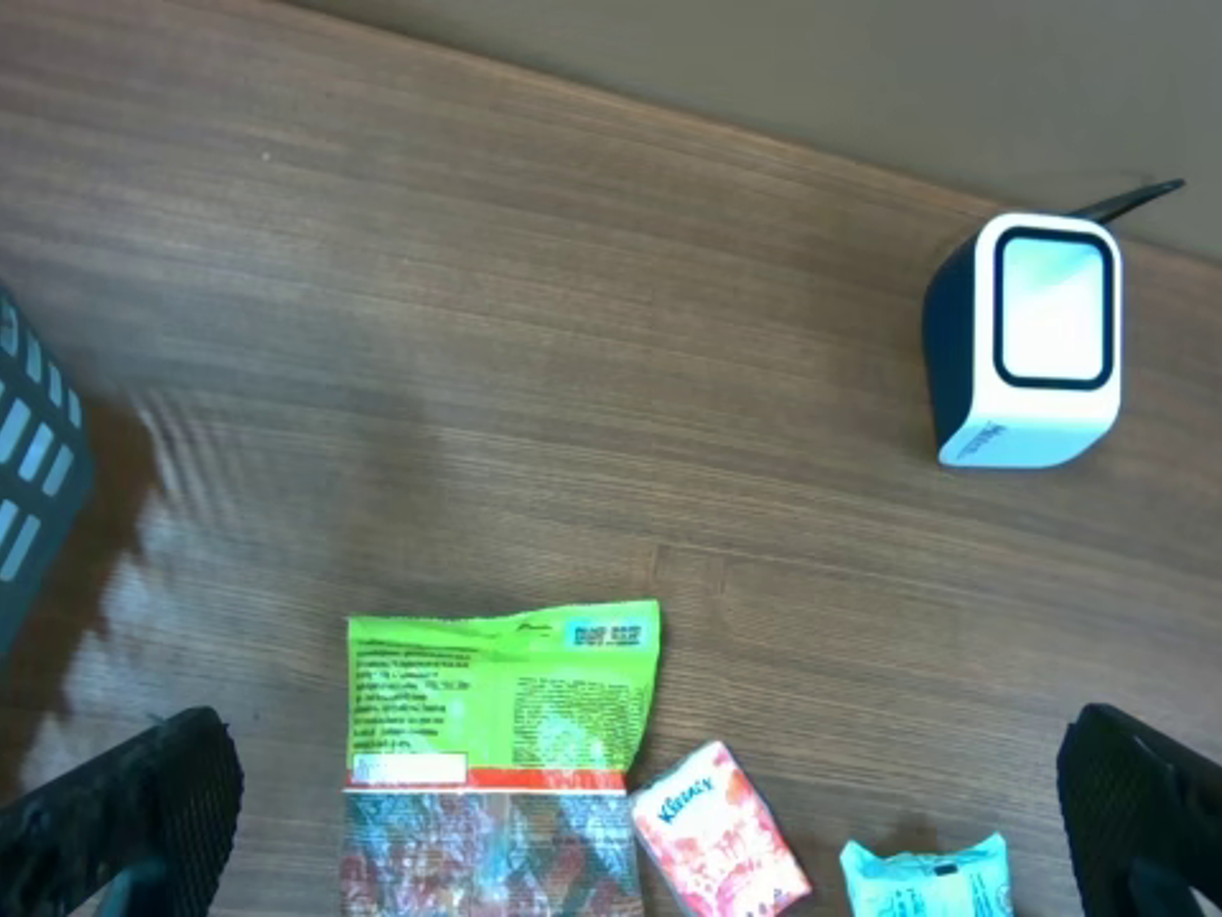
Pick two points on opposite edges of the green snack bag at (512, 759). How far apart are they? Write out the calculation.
Physical size ≈ 12.1 cm
Opposite edges: (347, 759), (630, 759)
Apparent size = 630 - 347 = 283 px
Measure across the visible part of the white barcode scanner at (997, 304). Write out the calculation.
Physical size ≈ 10.3 cm
Opposite edges: (931, 286), (1119, 339)
Apparent size = sqrt((1119 - 931)^2 + (339 - 286)^2) = 195 px
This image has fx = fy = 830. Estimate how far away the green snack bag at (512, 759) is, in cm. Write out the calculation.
Depth = focal length * physical size / apparent size = 830 * 12.1 / 283 = 35.5 cm
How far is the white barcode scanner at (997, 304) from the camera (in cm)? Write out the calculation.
Depth = focal length * physical size / apparent size = 830 * 10.3 / 195 = 43.8 cm
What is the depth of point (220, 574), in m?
0.384
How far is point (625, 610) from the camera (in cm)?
39.1
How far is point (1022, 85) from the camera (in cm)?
46.7
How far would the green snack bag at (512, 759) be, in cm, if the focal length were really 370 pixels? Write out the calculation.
Depth = focal length * physical size / apparent size = 370 * 12.1 / 283 = 15.8 cm
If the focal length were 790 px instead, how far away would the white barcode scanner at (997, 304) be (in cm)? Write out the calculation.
Depth = focal length * physical size / apparent size = 790 * 10.3 / 195 = 41.7 cm
